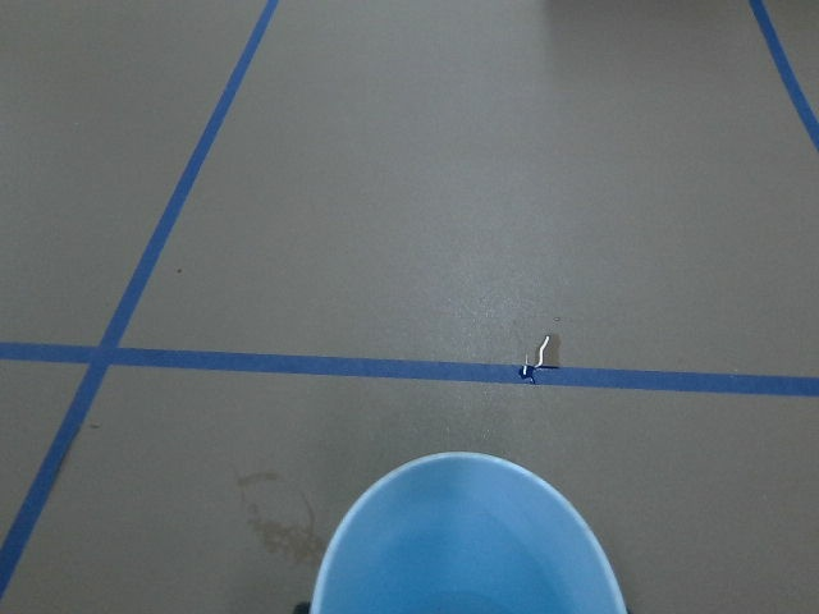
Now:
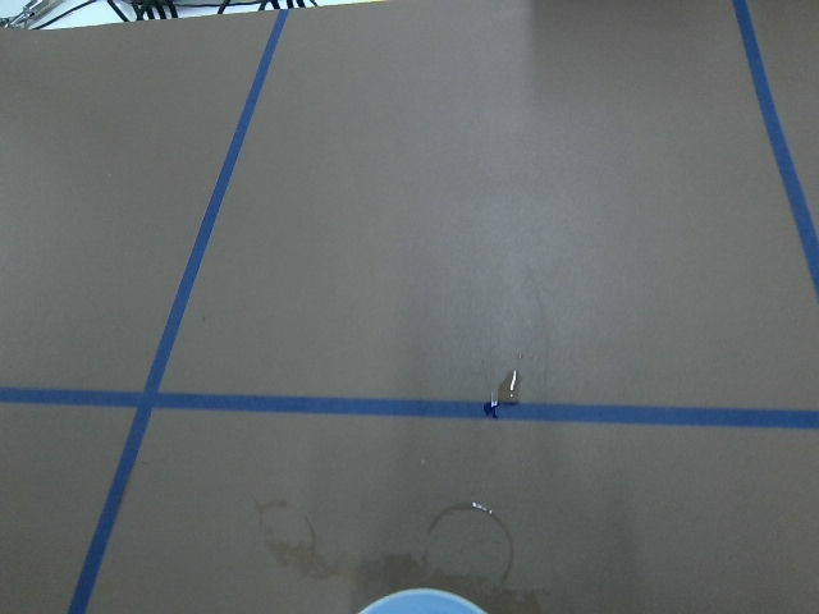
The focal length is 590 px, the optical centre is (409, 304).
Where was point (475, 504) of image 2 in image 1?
hidden
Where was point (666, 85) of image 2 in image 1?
[688, 71]
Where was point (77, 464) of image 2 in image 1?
[4, 428]
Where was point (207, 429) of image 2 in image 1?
[179, 389]
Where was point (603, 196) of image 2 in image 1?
[635, 166]
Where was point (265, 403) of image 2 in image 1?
[253, 362]
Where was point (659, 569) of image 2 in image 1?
[745, 557]
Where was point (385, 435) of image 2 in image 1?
[401, 400]
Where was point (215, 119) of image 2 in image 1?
[205, 77]
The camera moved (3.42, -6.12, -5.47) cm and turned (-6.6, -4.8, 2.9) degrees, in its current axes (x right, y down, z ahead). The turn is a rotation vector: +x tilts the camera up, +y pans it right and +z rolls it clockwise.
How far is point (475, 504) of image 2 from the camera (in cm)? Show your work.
Same point in image 1: hidden, so can't triangulate
Estimated depth ≈ 30.5 cm
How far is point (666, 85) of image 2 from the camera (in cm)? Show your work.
Same point in image 1: (688, 71)
Lens distortion: small
Without the rotation = (688, 71) rotated by (6.6, 4.8, -2.9) degrees = (754, -42)
Disparity in y = -42 - 85 = -127 px
Pixels from centre = -42 - 304 = -346 px
Depth = (focal length · move down - pixels from centre · move ahead) / disparity = (590 · (-6.12) - (-346) · (-5.47)) / (-127) = (-3610.8 - 1892.62) / (-127) = -5503.42 / (-127) = 43.3 cm
